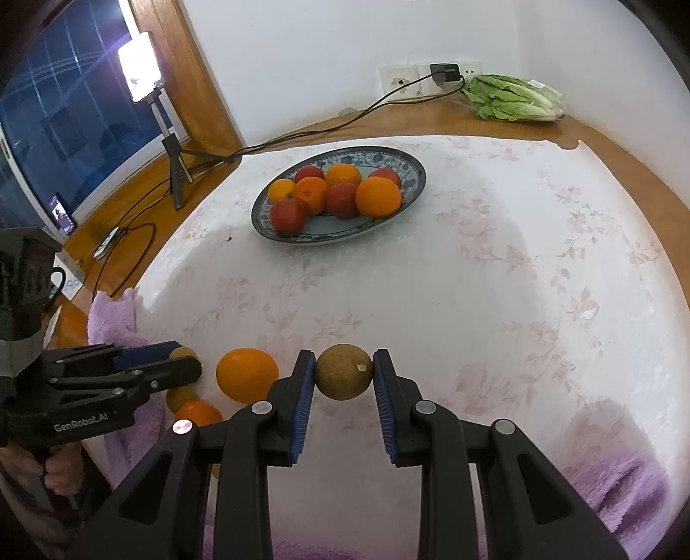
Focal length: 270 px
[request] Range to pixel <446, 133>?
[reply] 13 in
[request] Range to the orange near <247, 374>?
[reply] 5 in
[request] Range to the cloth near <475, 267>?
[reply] 7 in
